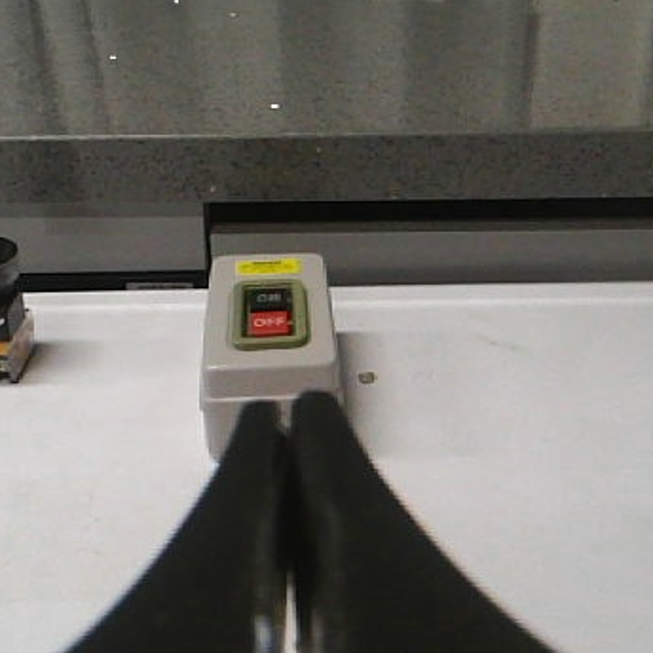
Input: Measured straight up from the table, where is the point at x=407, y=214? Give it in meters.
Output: It's 0.039m up.
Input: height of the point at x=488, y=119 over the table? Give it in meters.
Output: Its height is 0.095m.
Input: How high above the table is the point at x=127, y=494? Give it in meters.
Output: Its height is 0.000m.
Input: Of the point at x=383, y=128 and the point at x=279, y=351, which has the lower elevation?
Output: It's the point at x=279, y=351.
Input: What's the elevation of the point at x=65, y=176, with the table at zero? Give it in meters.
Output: Its height is 0.074m.
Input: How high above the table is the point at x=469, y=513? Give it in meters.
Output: Its height is 0.000m.
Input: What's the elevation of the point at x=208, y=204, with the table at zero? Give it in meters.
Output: It's 0.052m up.
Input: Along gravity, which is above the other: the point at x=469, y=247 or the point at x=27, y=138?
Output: The point at x=27, y=138 is higher.
